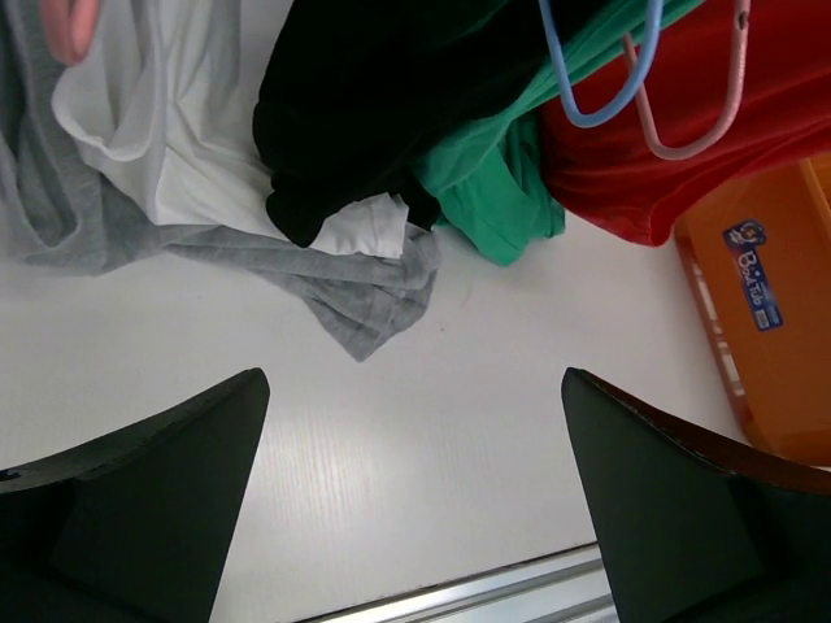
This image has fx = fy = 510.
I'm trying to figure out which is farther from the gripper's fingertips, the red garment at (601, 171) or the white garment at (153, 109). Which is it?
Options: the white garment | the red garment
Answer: the red garment
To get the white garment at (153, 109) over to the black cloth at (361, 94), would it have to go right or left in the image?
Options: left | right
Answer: right
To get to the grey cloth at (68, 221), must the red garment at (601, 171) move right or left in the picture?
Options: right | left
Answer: left
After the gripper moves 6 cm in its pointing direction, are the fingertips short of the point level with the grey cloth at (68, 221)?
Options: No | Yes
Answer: Yes
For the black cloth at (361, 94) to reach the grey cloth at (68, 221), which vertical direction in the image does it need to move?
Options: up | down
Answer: down
